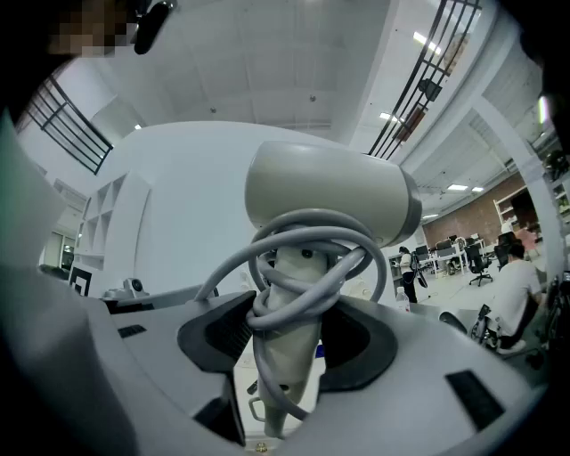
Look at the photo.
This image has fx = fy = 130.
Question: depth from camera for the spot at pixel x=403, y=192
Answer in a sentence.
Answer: The spot at pixel x=403, y=192 has a depth from the camera of 8 centimetres.

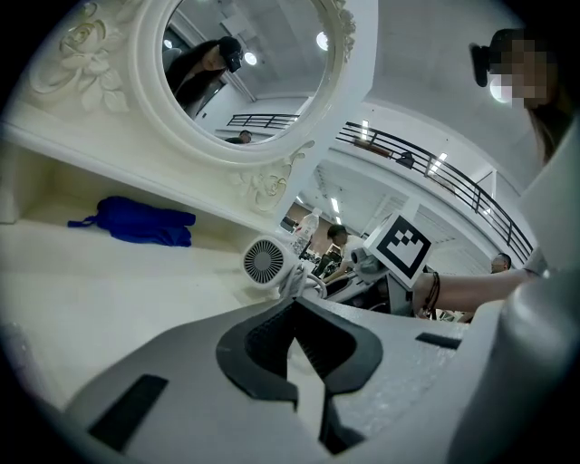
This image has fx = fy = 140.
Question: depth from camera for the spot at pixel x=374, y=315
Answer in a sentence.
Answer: The spot at pixel x=374, y=315 has a depth from the camera of 7 centimetres.

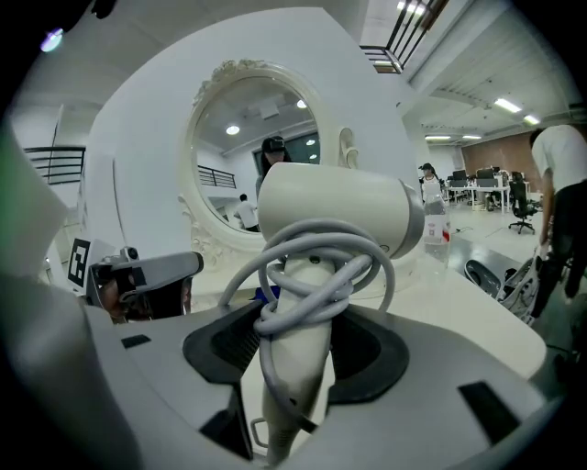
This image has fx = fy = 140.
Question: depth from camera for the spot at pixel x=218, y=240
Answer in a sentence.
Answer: The spot at pixel x=218, y=240 has a depth from the camera of 44 centimetres.

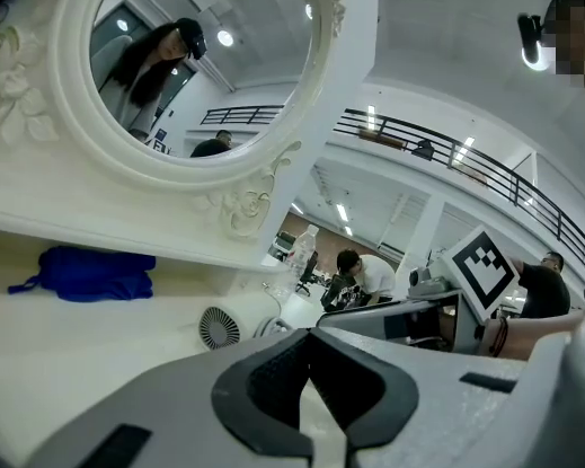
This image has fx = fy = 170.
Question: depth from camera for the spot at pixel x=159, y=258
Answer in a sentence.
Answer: The spot at pixel x=159, y=258 has a depth from the camera of 25 centimetres.

